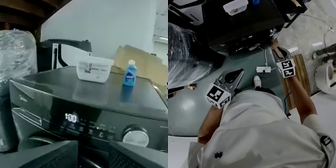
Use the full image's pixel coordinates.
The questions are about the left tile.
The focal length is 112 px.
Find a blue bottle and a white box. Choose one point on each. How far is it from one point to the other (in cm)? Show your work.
Blue bottle: at (130, 74), depth ~ 47.3 cm
White box: at (93, 69), depth ~ 46.5 cm
Difference in the image plane ~ 16.0 cm
Depth difference = 47.3 - 46.5 = 0.8 cm
Straight-line distance = sqrt(difference in the image plane**2 + depth difference**2) = sqrt(16.0**2 + 0.8**2) = 16.0 cm
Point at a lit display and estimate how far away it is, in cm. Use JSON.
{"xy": [71, 118], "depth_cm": 30.4}
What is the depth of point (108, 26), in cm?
149.9
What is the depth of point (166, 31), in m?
4.41
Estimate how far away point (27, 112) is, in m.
0.37
